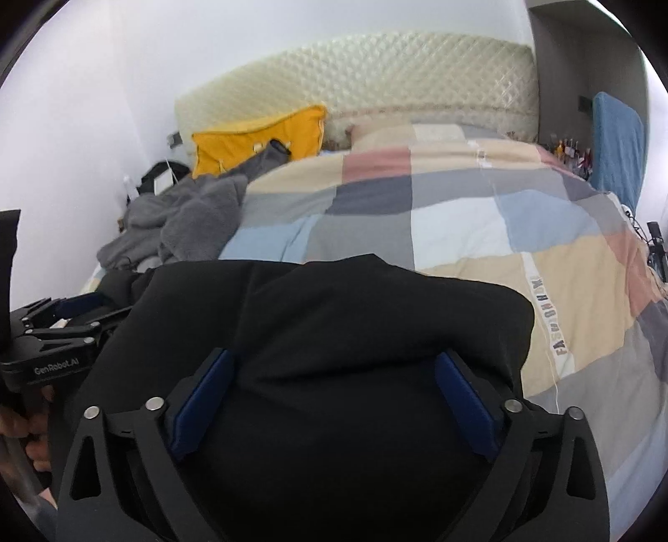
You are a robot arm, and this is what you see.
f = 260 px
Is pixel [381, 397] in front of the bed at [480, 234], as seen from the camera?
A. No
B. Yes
B. Yes
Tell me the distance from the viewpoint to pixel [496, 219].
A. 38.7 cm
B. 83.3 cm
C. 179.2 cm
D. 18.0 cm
A. 38.7 cm
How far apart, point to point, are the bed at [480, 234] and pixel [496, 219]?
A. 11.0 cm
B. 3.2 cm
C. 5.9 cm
C. 5.9 cm
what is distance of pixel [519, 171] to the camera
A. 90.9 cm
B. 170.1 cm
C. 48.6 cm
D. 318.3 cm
C. 48.6 cm
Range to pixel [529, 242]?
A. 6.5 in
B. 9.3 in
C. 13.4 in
C. 13.4 in
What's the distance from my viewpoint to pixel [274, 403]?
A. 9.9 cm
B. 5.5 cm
A. 9.9 cm
